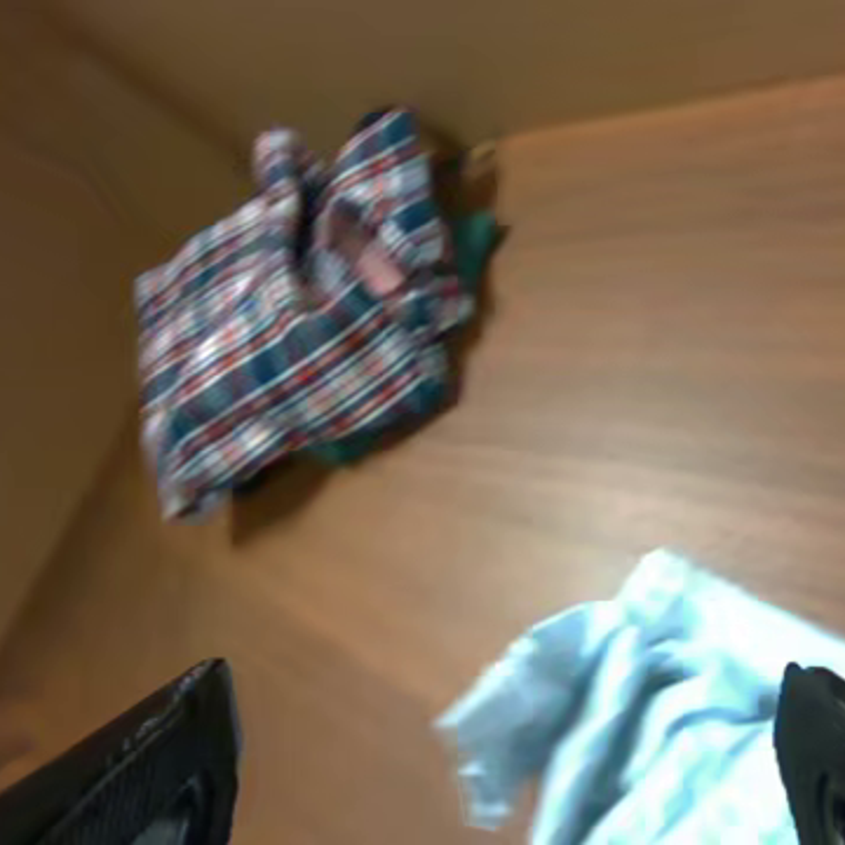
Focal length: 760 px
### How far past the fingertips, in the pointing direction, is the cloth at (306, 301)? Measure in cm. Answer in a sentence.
Along where the gripper points, the separation between its tips and the cloth at (306, 301) is 38.1 centimeters.

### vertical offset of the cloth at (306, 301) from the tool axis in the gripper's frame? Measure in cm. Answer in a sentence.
The TCP, moving up or down in the end effector's frame to center on the cloth at (306, 301), needs to go 5.6 centimeters down.

